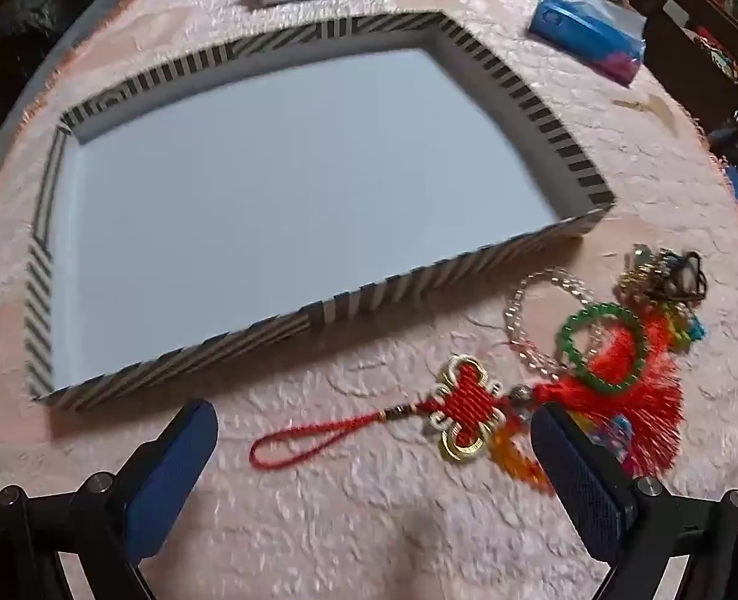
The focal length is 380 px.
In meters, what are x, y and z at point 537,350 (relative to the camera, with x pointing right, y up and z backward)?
(0.088, -0.026, -0.184)

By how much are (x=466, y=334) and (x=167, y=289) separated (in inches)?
6.28

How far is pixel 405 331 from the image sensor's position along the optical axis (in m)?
0.185

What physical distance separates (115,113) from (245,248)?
0.183 metres

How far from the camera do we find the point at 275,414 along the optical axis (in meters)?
0.167

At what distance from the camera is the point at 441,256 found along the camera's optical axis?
201 millimetres

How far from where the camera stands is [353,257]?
0.197 meters

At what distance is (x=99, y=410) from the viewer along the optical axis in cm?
15.8

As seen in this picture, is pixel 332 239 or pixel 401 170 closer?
pixel 332 239

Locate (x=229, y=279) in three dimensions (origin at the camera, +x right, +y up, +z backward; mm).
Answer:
(-73, 11, -188)

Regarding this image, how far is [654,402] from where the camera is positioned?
17.4 cm

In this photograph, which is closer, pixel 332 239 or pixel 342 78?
pixel 332 239

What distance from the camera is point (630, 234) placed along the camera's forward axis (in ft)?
0.722

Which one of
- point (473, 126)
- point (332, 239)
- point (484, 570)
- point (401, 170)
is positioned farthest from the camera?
point (473, 126)

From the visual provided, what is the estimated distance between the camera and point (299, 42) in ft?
0.808

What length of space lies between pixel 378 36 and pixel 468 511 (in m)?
0.342

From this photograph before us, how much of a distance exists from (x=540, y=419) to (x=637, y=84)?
448 millimetres

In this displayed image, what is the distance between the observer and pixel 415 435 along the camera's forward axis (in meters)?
0.166

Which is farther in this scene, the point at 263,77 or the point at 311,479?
the point at 263,77

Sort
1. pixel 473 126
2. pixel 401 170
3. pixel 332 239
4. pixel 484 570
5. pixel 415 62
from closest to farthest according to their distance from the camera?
1. pixel 484 570
2. pixel 332 239
3. pixel 401 170
4. pixel 473 126
5. pixel 415 62

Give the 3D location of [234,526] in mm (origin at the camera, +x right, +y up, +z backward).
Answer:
(-63, -105, -144)

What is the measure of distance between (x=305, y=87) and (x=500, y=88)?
0.145m
